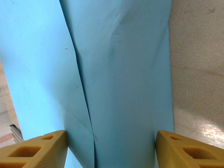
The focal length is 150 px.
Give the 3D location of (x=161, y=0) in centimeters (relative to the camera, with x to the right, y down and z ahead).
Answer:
(2.9, -4.9, 8.7)

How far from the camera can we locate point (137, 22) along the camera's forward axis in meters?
0.079

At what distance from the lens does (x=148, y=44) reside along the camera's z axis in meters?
0.087

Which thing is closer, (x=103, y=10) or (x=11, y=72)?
(x=103, y=10)

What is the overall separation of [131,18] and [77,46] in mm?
32

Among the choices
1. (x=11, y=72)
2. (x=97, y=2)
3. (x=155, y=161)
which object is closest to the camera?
(x=97, y=2)

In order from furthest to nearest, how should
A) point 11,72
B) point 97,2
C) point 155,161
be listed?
point 11,72
point 155,161
point 97,2

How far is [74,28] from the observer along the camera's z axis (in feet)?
0.260

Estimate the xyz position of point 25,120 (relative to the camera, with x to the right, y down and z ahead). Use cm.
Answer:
(-8.4, 3.6, 14.5)

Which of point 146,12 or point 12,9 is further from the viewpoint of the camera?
point 12,9

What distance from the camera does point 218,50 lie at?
0.280ft

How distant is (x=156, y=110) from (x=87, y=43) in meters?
0.060

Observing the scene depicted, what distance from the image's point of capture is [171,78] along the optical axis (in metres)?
0.109

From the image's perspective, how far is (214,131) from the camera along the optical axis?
0.324 feet

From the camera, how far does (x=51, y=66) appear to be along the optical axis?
0.093 metres

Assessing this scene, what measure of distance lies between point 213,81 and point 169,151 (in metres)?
0.052

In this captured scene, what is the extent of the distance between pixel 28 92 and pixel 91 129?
0.075m

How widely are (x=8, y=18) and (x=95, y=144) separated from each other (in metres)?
0.114

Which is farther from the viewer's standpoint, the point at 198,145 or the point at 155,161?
the point at 155,161

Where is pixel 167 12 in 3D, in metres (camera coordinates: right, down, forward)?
(0.034, -0.044, 0.093)

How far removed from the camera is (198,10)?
0.087 metres

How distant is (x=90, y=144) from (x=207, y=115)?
0.078 m

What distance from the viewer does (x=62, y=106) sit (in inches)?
3.68
